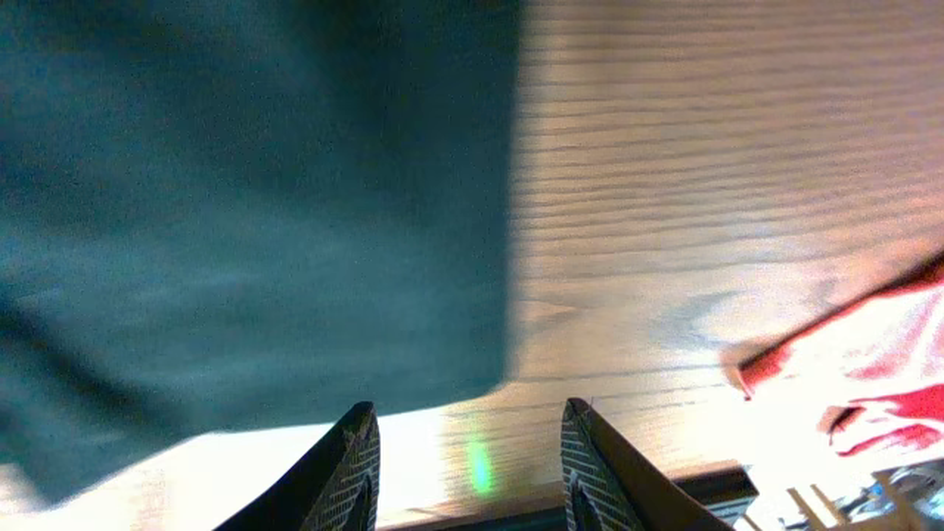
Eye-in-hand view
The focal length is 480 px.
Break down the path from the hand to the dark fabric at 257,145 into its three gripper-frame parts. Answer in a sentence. Relative to the jaws and in their own frame, the dark fabric at 257,145 is 5.9 centimeters to the left, 4.6 centimeters up and 6.2 centimeters forward.
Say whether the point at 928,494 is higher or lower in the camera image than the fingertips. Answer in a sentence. The point at 928,494 is lower in the camera image.
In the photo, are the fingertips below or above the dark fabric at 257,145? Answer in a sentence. In the photo, the fingertips are below the dark fabric at 257,145.
